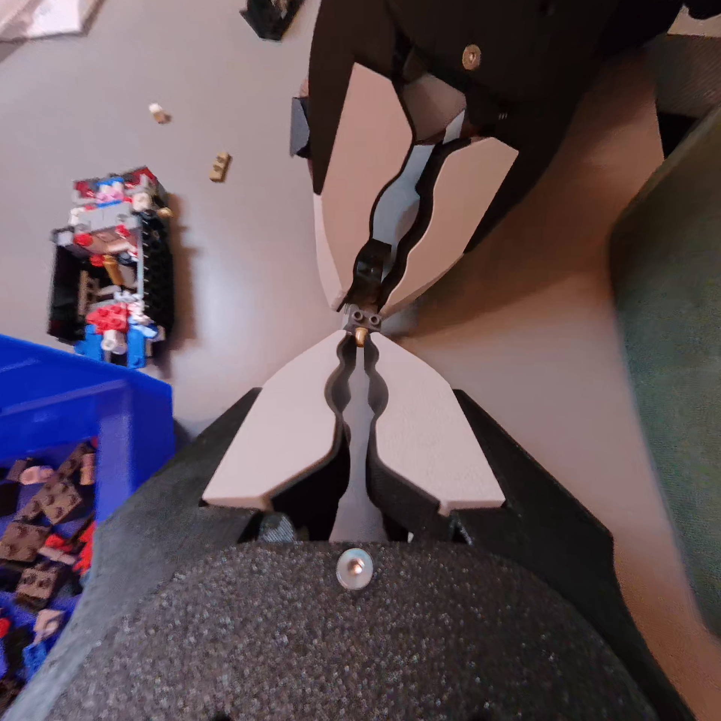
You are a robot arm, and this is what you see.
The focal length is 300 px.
> depth of the spot at (401, 267)
14.3 cm.
> what depth is the spot at (718, 708) at
12.0 cm.
> Between the spot at (534, 460) and the spot at (600, 239), which is at greater depth?
The spot at (600, 239).
> Of the spot at (371, 122) and the spot at (9, 438), which lies nearer to the camera?
The spot at (371, 122).
> How far is the spot at (9, 438) away from the spot at (401, 267)?
20.2 cm.
> Need depth of the spot at (474, 386) from the camera.
16.3 cm.
> How far does the spot at (474, 386) sit from the spot at (718, 708)?
15.4 cm.
> How far is the spot at (534, 460) away from the spot at (600, 239)?
17.9 cm.
